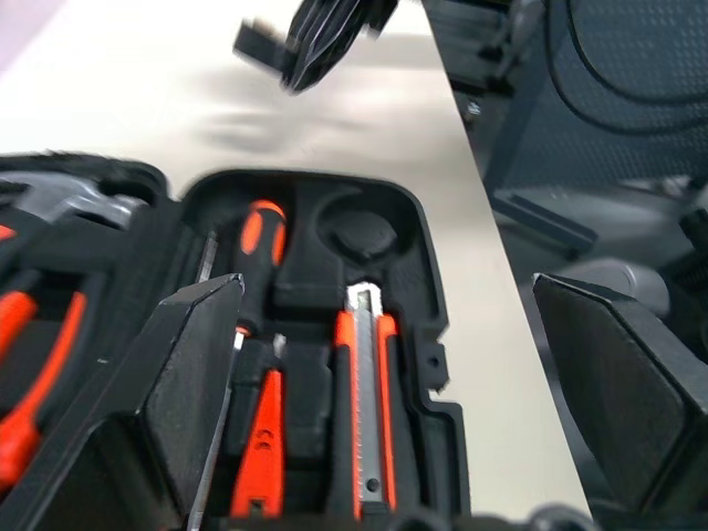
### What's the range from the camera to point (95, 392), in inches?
I'd estimate 2.4in.

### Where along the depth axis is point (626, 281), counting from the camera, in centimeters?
It's 40.1cm away.

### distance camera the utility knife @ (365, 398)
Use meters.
Approximately 0.185m.

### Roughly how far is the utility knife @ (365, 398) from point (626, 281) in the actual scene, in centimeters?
Approximately 32.9cm.

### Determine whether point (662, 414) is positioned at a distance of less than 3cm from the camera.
no

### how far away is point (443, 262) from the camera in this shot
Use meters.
The camera is 0.255m from point (443, 262).

